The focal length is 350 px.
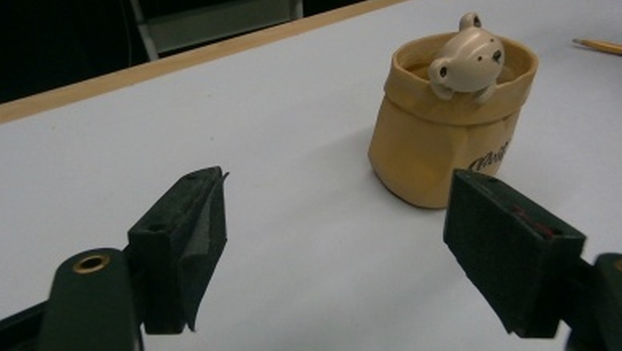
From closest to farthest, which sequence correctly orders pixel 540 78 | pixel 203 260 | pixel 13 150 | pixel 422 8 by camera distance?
pixel 203 260 < pixel 13 150 < pixel 540 78 < pixel 422 8

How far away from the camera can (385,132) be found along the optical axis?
205 mm

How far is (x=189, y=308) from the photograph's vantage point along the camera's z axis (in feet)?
0.243

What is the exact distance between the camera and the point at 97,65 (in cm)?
145.1

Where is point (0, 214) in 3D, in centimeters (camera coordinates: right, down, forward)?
(-20.5, 2.6, 22.3)

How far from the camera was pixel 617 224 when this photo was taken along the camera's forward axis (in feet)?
0.659

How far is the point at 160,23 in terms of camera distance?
4.764 feet

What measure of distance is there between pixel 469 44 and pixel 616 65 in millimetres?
300

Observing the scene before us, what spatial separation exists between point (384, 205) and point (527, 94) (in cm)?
9.7

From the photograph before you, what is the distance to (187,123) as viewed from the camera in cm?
29.6

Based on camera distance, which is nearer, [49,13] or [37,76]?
[49,13]

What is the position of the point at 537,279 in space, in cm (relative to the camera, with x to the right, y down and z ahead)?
(4.5, 2.1, 7.0)

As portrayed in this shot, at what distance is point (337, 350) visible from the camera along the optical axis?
0.156 meters

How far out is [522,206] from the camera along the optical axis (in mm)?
79

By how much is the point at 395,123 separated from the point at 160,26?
61.45 inches

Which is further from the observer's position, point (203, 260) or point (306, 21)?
point (306, 21)

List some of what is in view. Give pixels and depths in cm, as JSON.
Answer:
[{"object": "pot", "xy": [451, 116], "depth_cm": 17.1}]

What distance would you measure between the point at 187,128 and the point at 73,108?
128mm
